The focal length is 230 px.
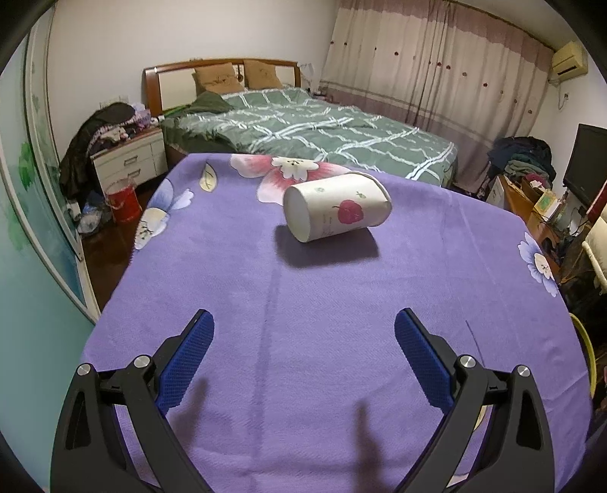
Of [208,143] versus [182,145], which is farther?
[182,145]

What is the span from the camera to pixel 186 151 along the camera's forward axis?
49.61 inches

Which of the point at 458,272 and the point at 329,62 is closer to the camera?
the point at 458,272

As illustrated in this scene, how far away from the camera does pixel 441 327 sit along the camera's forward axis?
0.16 metres

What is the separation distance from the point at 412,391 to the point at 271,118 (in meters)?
1.44

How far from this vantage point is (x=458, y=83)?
5.632 ft

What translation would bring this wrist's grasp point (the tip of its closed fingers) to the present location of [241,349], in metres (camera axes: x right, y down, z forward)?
(-0.039, 0.030, 0.009)

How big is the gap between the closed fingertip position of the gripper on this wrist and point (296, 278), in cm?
6.0

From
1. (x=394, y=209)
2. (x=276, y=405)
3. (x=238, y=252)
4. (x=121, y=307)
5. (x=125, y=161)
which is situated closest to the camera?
(x=276, y=405)

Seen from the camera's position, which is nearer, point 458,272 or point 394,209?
point 458,272

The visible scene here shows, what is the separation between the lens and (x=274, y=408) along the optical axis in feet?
0.37

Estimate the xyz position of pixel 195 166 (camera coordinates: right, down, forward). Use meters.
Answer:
(-0.149, -0.118, 0.290)

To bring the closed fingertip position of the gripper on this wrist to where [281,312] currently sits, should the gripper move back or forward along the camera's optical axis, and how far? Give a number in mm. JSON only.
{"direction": "forward", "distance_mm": 34}

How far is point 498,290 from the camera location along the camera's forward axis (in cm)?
19.8

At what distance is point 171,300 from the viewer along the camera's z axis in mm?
157

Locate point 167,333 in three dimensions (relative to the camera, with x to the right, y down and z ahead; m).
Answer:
(-0.094, 0.059, 0.137)

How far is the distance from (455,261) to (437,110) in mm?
2909

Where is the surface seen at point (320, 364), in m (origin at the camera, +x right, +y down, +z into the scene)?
(0.012, 0.074, 0.138)

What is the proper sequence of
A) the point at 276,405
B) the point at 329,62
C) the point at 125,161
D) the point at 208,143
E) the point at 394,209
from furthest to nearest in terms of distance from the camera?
the point at 329,62, the point at 125,161, the point at 208,143, the point at 394,209, the point at 276,405

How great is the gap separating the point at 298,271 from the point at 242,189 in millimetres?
143

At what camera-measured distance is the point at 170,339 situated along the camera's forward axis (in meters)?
0.08

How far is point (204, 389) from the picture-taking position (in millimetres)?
115

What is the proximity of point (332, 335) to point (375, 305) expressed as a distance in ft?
0.15

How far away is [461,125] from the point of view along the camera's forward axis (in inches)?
77.75

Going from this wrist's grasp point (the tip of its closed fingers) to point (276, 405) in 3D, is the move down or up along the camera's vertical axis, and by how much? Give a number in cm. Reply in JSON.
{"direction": "down", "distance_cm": 5.7}

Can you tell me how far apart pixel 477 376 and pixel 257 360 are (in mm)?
123

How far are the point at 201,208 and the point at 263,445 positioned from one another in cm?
23.2
